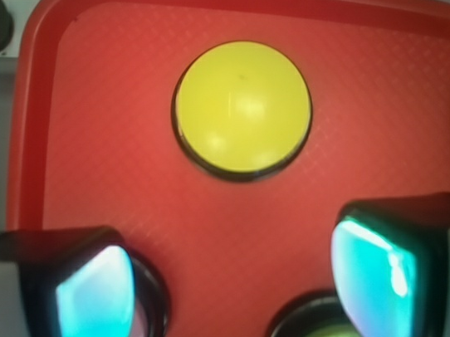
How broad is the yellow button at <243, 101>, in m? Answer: About 0.072 m.
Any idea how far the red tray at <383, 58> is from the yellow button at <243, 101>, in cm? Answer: About 10.8 cm.
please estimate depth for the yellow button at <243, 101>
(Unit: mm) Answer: About 140 mm.
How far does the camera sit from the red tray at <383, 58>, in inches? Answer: About 7.0 in.
